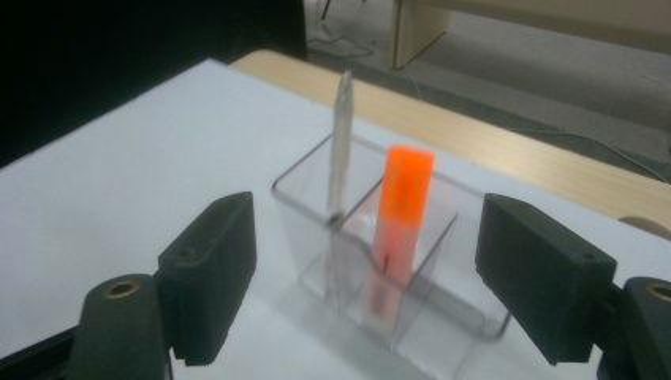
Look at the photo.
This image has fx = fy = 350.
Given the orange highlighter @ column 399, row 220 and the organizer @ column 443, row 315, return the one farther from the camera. the orange highlighter
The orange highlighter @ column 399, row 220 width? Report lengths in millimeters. 23 mm
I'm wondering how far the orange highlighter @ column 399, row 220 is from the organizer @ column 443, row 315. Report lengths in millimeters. 56 mm
